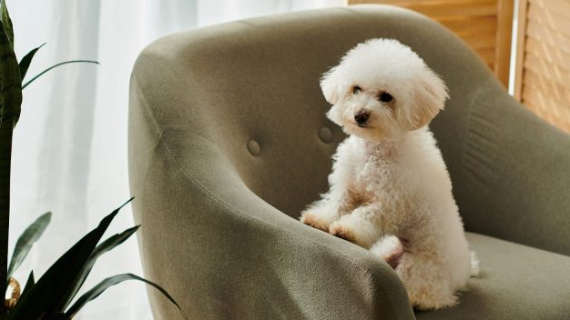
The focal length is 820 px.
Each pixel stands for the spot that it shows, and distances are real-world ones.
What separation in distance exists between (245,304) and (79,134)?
36.3 inches

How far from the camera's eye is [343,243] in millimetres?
1388

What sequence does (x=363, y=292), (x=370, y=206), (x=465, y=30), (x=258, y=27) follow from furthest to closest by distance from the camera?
(x=465, y=30)
(x=258, y=27)
(x=370, y=206)
(x=363, y=292)

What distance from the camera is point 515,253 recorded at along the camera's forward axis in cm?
196

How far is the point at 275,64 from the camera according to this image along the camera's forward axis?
6.62 feet

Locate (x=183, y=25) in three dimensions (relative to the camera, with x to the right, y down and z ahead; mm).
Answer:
(-291, -385, 2344)

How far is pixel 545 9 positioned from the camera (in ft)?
8.87

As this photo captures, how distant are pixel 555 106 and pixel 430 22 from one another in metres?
0.71

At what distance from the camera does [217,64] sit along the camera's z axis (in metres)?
1.93

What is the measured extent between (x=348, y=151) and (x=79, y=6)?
881 mm

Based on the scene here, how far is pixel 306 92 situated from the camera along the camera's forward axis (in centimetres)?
205

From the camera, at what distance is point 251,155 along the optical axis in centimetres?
194

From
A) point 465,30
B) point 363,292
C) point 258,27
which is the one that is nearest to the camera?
point 363,292

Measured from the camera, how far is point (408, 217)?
5.41ft

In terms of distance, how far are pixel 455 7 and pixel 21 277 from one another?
154cm

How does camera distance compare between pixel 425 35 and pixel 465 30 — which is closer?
pixel 425 35

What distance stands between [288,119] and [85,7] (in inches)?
25.0

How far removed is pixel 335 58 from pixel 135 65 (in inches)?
20.7

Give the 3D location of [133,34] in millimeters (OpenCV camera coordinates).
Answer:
(-423, -352, 2278)

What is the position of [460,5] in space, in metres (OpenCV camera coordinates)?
(0.55, -0.48, 2.59)

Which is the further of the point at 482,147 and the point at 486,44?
the point at 486,44

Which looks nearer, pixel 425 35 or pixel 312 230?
pixel 312 230

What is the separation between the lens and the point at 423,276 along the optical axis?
1.64 metres
